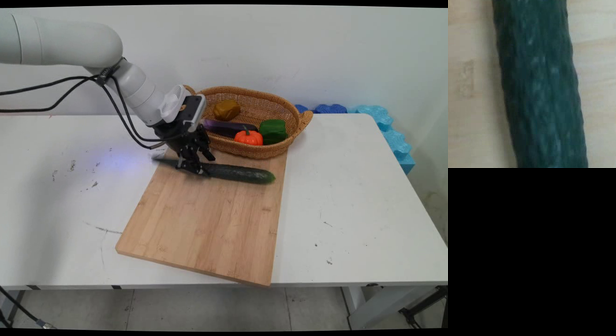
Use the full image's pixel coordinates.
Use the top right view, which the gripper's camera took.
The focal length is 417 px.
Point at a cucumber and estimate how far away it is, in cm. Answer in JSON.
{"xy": [541, 117], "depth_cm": 19.5}
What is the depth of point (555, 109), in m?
0.196
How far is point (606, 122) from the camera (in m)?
0.231
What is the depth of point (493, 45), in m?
0.251
